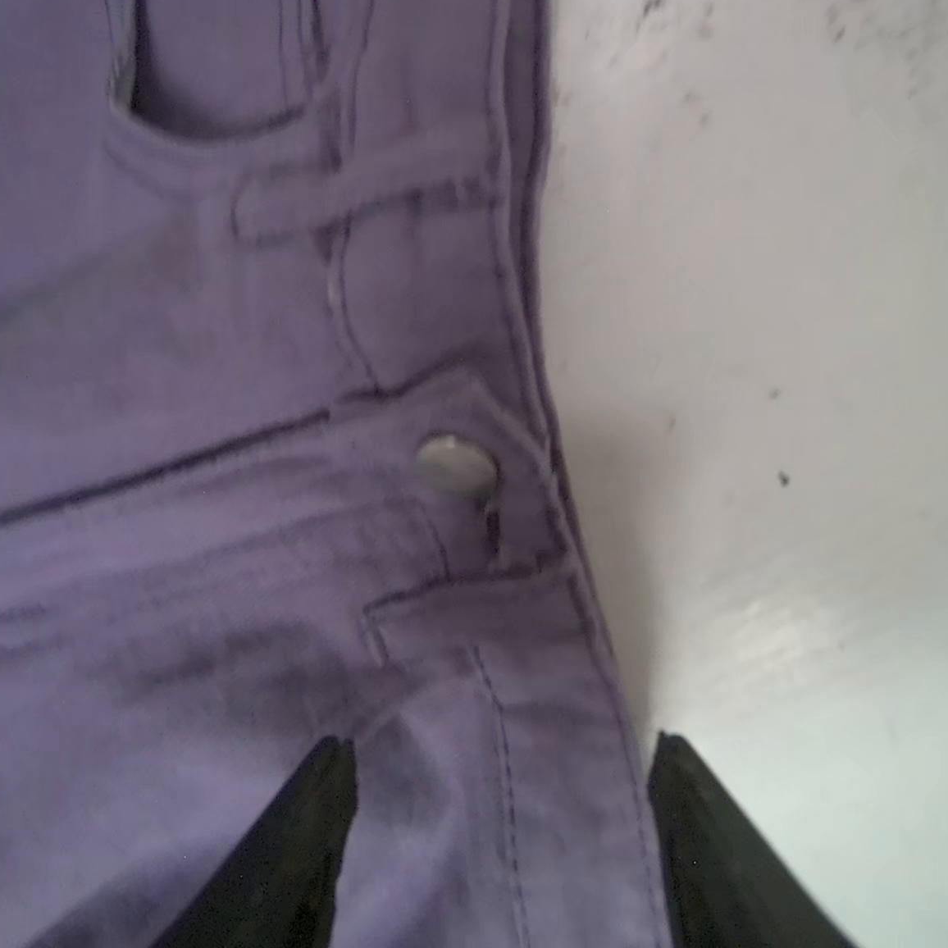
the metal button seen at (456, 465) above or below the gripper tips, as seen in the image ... Above
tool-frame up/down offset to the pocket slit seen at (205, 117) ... Up: 95 mm
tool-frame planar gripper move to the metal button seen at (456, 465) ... Left: 11 mm, then up: 29 mm
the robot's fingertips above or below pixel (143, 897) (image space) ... Above
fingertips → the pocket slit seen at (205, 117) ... 142 mm
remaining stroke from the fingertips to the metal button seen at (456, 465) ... 49 mm
